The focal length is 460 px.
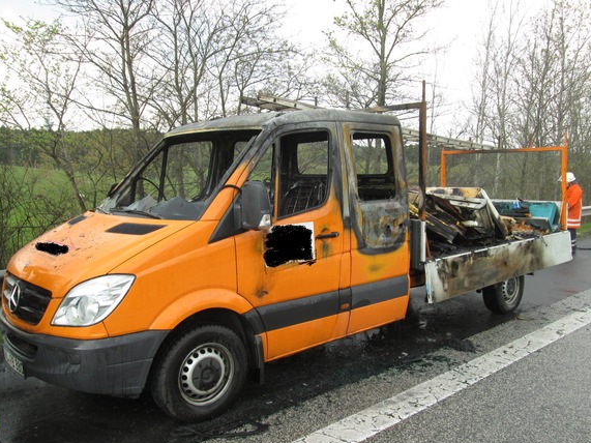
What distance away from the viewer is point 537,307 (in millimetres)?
6022

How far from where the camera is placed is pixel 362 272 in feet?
12.9

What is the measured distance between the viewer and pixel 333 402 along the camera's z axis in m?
3.44

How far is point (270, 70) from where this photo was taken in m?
10.7

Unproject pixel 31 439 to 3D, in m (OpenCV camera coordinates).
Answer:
(-1.67, 1.38, 2.94)

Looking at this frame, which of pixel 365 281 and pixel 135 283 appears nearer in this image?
pixel 135 283

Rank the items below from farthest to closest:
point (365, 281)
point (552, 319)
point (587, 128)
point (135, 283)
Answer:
1. point (587, 128)
2. point (552, 319)
3. point (365, 281)
4. point (135, 283)

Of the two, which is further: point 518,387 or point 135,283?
point 518,387

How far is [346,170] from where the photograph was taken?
3793mm

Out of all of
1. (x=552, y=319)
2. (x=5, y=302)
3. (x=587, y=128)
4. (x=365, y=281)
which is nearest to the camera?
(x=5, y=302)

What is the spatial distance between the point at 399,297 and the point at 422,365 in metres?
0.64

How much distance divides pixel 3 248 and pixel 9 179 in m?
1.00

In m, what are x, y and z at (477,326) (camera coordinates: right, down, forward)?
(2.11, 1.21, 5.27)

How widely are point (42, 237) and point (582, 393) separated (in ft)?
14.3

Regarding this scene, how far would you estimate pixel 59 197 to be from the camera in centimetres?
700

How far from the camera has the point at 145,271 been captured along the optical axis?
2809 mm

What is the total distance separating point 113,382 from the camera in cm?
279

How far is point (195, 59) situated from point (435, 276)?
744cm

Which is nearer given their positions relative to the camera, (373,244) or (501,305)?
(373,244)

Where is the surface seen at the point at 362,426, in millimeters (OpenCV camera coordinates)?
(452, 1381, 3075)

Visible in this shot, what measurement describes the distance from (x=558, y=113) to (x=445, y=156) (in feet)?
38.2

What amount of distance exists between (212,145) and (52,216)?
3.80m

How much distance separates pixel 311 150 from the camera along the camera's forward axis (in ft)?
14.5
